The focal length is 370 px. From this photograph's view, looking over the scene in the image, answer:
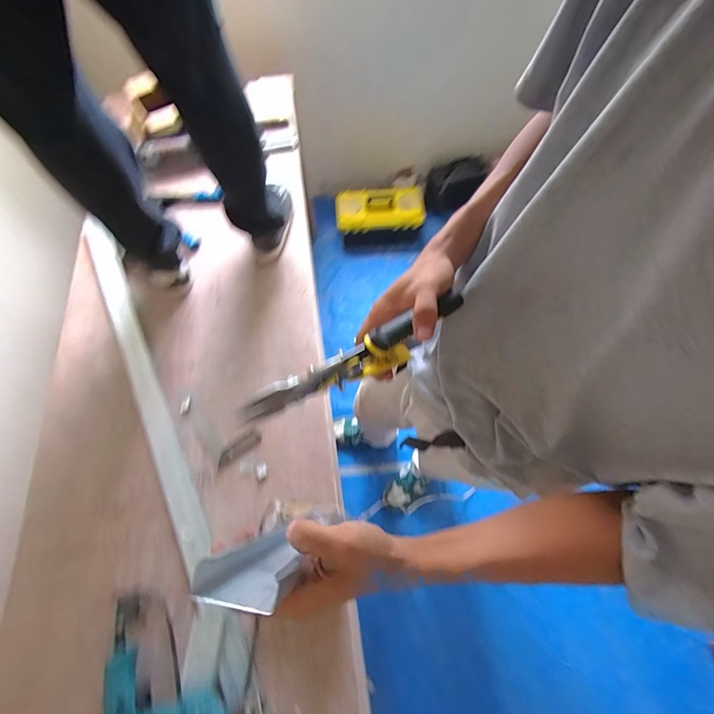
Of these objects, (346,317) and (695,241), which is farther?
(346,317)

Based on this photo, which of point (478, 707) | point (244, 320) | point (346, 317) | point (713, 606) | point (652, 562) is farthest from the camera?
point (346, 317)

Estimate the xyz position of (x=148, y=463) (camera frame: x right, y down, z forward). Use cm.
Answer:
(-43.9, 22.3, 77.0)

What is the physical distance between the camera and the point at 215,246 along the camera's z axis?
104.5 cm

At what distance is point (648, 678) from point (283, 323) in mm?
1584

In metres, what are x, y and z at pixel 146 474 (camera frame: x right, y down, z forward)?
(-0.435, 0.242, 0.757)

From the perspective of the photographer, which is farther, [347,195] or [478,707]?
[347,195]

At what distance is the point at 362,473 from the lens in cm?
141.5

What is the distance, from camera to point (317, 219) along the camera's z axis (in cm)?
186.5

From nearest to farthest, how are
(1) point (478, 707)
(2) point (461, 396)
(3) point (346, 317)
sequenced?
(2) point (461, 396) < (1) point (478, 707) < (3) point (346, 317)

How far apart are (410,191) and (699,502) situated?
5.568 feet

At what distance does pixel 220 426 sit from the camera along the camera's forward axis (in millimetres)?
763

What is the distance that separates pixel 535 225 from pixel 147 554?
81.1 centimetres

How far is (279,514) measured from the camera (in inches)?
24.72

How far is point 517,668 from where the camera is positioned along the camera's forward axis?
121.9 cm

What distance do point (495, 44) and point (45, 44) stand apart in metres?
1.481

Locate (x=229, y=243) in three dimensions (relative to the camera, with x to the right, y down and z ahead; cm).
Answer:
(-36.2, -32.3, 104.3)

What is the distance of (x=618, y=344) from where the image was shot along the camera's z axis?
265 millimetres

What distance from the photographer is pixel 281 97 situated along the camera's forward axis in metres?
1.371

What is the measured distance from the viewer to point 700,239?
0.657 feet

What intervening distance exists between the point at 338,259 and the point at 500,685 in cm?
177.2

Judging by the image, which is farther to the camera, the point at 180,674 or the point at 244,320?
the point at 244,320

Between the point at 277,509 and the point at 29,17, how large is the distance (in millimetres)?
857
